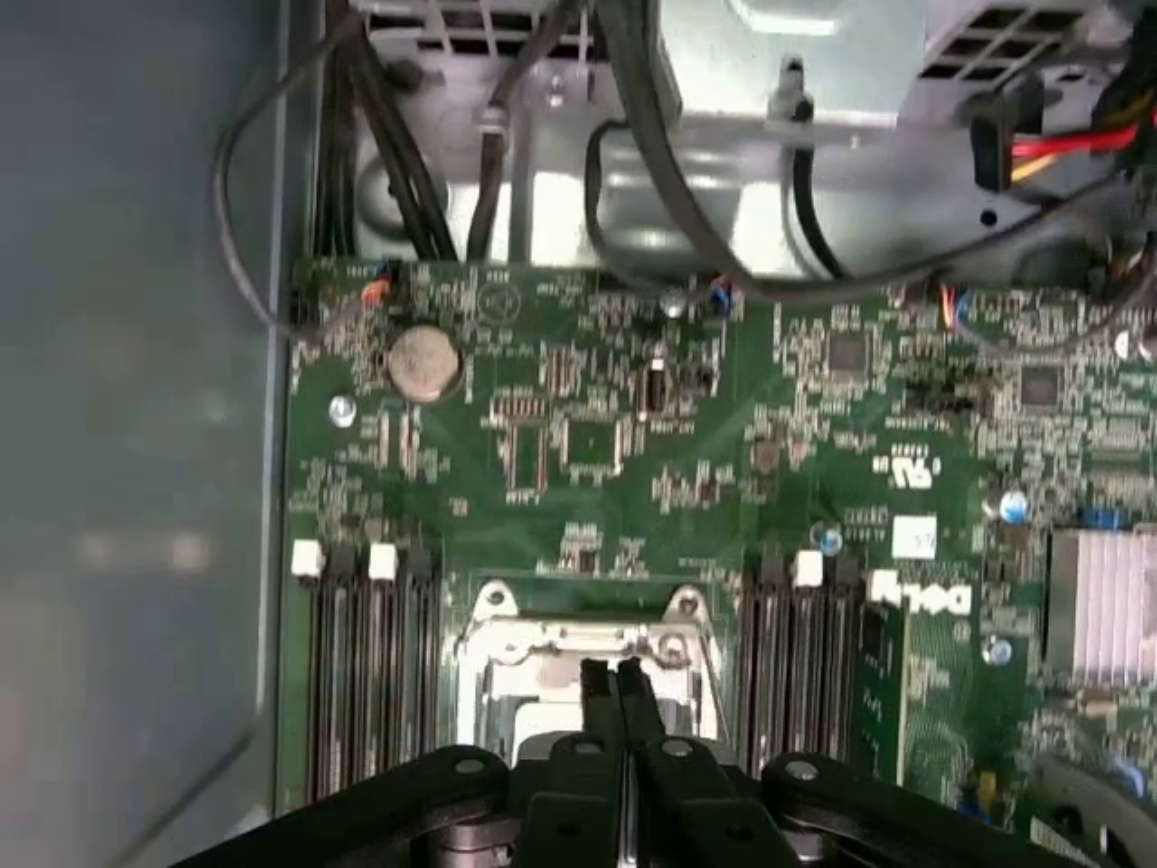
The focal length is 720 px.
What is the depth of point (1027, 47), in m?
0.196
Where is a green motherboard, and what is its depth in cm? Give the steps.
Location: (861, 487)
Edge pixels: (287, 534), (1055, 551)
Size in pixels = √((1055 - 287)² + (551 - 534)²) = 768 px
Actual size ≈ 22.9 cm
Distance = focal length × actual size / size in pixels = 720 × 22.9 / 768 = 21.5 cm
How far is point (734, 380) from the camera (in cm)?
21.1
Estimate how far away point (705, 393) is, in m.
0.211
